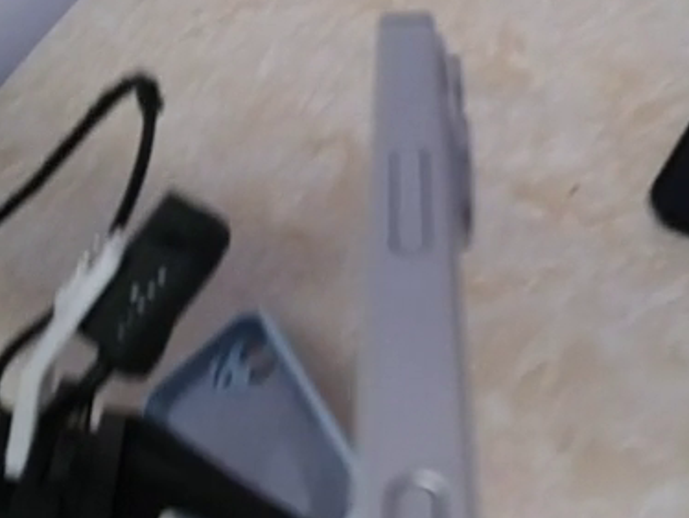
- the spot at pixel 439,76 or the spot at pixel 686,319 in front: the spot at pixel 439,76
- nearer the camera, the spot at pixel 555,152 or the spot at pixel 310,50: the spot at pixel 555,152
- the spot at pixel 533,227 depth value: 40 cm
- 3D distance between the spot at pixel 686,319 and the spot at pixel 310,50: 30 cm
- the spot at pixel 58,412 camera depth: 30 cm
